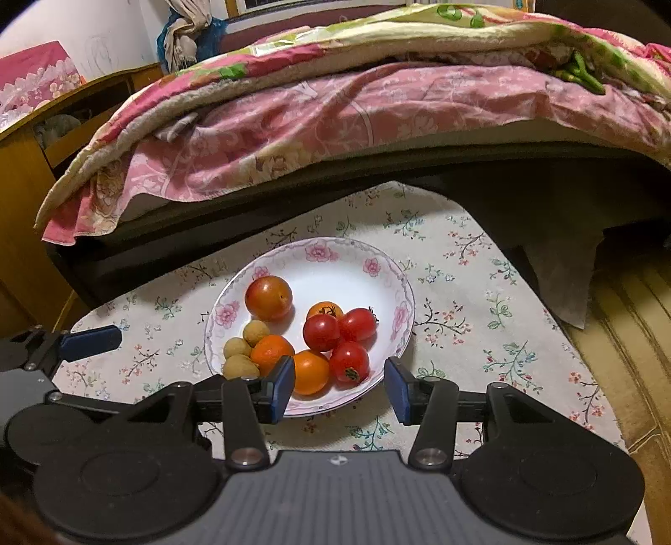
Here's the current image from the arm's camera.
The picture puts the surface at 325,128 at a depth of 0.301 metres.
The 3D distance between the surface at 574,246 and the surface at 513,498 comes to 0.762 metres.
For the surface at 463,324 versus the surface at 574,246, closer to the camera is the surface at 463,324.
